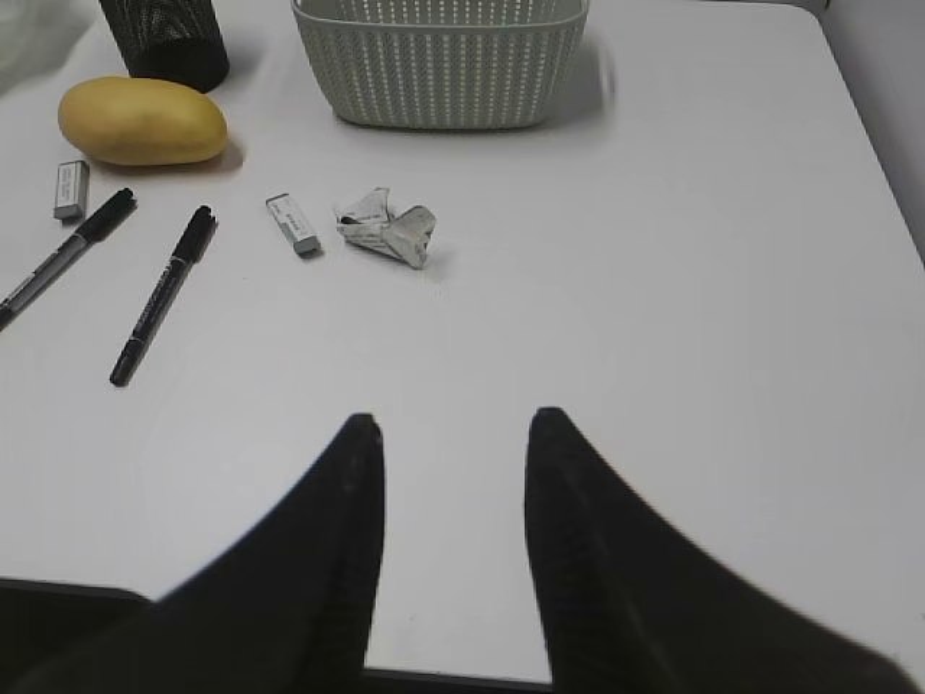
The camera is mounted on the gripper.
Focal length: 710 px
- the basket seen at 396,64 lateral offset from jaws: left: 3.4 centimeters
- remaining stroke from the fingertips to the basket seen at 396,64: 41.3 centimeters
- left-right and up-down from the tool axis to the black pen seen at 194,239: left: 16.3 centimeters, down: 6.8 centimeters
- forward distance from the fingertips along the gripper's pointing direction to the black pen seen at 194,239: 34.2 centimeters
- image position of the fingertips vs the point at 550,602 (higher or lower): higher
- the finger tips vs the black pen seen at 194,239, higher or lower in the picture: lower
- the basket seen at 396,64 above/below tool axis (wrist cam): up: 3.2 centimeters
